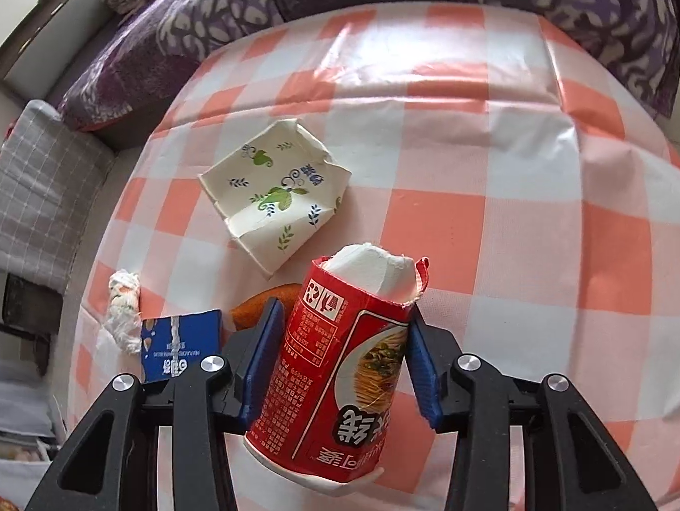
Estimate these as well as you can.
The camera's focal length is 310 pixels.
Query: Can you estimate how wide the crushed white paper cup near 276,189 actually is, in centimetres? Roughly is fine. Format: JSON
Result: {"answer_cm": 7}
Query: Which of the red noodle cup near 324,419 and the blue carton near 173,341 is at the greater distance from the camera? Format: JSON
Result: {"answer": "blue carton"}
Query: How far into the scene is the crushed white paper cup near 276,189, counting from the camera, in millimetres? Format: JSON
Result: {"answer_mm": 188}
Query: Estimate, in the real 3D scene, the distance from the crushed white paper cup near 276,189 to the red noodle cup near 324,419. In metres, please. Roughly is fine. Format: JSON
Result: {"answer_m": 0.14}
